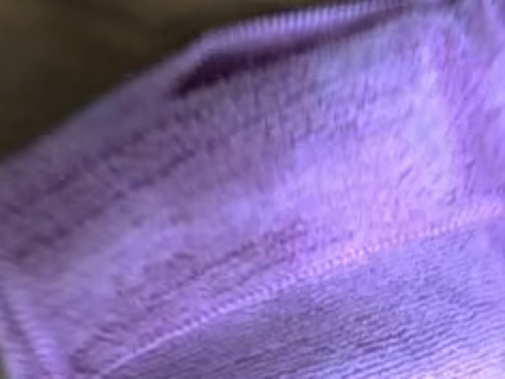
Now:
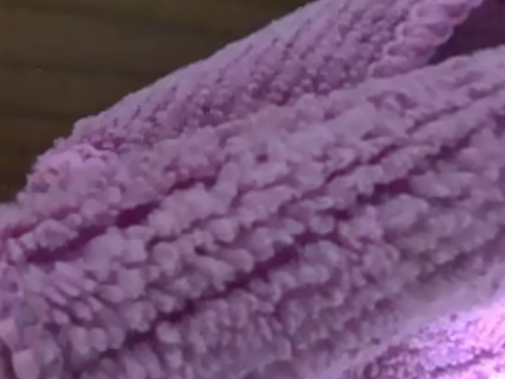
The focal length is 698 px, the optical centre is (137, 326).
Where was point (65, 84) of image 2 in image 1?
[8, 132]
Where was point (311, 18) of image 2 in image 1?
[122, 93]
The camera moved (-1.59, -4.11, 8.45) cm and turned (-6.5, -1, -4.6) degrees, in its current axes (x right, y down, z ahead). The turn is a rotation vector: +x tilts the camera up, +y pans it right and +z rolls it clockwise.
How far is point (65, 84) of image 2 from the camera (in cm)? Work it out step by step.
Same point in image 1: (8, 132)
Lens distortion: small
Without the rotation = (8, 132) rotated by (6.5, 1, 4.6) degrees = (35, 35)
Shift in y = 35 - 84 = -49 px
Pixels from centre = 35 - 326 = -291 px
Depth = (focal length * move down - pixels from centre * move ahead) / shift = (698 * (-4.11) - (-291) * 8.45) / (-49) = (-2868.78 - (-2458.95)) / (-49) = -409.83 / (-49) = 8.4 cm
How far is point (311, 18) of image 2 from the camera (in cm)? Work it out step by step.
Same point in image 1: (122, 93)
Lens distortion: small
Without the rotation = (122, 93) rotated by (6.5, 1, 4.6) degrees = (157, 1)
Shift in x = 157 - 311 = -154 px
Pixels from centre = 157 - 137 = 20 px
Depth = (focal length * move right - pixels from centre * move ahead) / shift = (698 * (-1.59) - 20 * 8.45) / (-154) = (-1109.82 - 169) / (-154) = -1278.82 / (-154) = 8.3 cm
